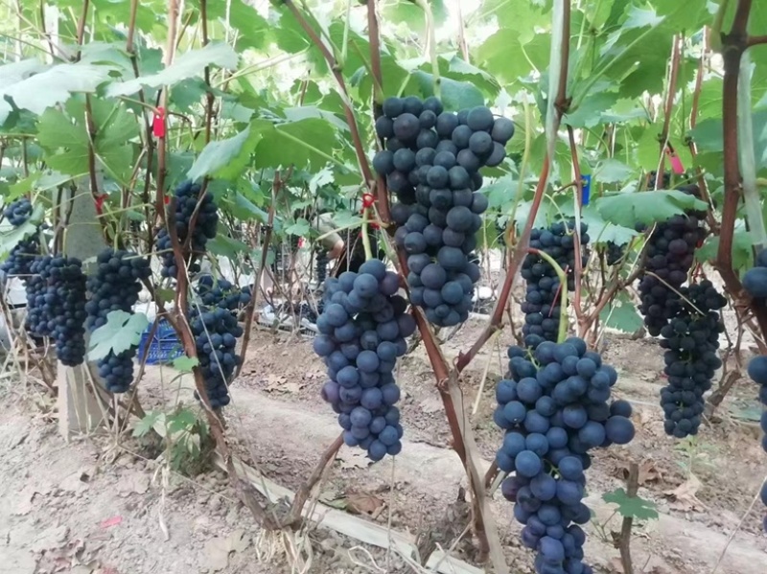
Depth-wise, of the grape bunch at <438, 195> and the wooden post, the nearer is the grape bunch.
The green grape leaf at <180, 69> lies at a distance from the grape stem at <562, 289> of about 492 millimeters.
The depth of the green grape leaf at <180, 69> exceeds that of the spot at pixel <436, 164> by 145 millimeters.
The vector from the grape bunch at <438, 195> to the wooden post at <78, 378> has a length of 1008 millimeters.
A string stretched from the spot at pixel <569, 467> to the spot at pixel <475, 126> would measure 335 millimeters.
